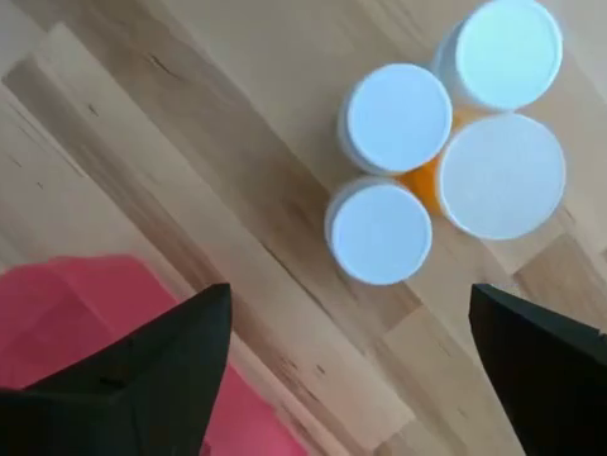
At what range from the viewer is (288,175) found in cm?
21.2

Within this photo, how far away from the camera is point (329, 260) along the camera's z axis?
0.711ft

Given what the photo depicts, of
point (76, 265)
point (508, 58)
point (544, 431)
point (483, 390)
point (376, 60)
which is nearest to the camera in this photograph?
point (544, 431)

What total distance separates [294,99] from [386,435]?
190mm

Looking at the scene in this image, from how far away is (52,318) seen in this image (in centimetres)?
22.7

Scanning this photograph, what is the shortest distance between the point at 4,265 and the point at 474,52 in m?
0.25

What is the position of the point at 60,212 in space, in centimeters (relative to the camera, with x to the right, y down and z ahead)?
(-13.0, -0.8, 22.2)

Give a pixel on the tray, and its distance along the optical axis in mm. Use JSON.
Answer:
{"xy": [33, 331], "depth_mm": 228}

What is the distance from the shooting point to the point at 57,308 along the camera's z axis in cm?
22.6

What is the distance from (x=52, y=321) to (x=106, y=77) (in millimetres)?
134

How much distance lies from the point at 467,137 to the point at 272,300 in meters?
0.13

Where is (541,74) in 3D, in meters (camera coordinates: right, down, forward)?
(0.079, -0.051, 0.132)

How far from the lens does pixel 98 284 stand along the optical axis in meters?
0.17

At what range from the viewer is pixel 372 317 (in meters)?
0.22

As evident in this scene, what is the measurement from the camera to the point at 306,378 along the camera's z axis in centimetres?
22.7

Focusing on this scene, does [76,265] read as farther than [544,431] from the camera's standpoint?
Yes

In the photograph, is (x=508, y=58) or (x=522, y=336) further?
(x=508, y=58)

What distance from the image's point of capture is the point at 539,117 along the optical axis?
0.657ft
